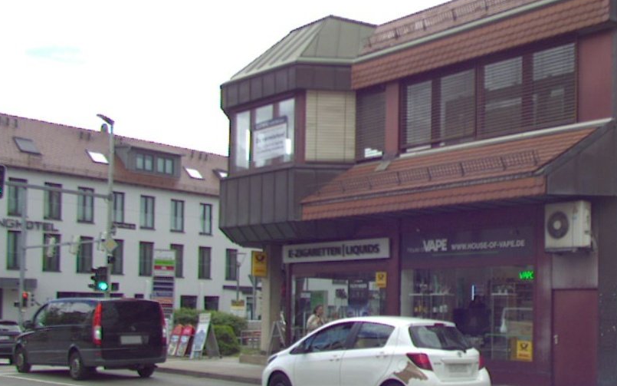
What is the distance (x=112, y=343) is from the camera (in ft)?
57.4

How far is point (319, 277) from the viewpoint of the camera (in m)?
20.0

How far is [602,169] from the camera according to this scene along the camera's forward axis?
1373 centimetres

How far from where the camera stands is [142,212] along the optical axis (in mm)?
56965

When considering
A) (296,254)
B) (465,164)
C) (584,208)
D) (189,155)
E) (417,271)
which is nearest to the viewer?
(584,208)

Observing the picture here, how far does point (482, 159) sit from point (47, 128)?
48024 mm

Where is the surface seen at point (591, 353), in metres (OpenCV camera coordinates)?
(5.36, 2.92, 13.73)

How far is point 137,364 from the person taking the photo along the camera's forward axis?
58.9ft

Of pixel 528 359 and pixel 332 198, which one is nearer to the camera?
pixel 528 359

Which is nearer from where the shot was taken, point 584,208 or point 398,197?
point 584,208

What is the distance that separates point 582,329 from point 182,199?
46.7 metres

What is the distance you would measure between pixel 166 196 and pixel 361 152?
4002 cm

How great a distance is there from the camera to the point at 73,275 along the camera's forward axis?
52.7m

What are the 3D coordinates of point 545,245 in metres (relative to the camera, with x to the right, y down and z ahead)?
(4.61, 0.95, 14.45)

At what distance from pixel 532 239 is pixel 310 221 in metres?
5.77

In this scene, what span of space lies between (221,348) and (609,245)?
52.5 ft

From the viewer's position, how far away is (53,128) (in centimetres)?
5857

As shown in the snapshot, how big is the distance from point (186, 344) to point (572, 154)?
1585 cm

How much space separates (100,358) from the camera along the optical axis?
688 inches

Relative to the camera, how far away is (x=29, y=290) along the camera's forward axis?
49451mm

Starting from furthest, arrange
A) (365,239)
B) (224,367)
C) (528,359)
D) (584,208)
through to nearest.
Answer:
(224,367), (365,239), (528,359), (584,208)

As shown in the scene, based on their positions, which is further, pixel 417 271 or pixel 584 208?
pixel 417 271

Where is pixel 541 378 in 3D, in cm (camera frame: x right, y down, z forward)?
(462, 355, 1446)
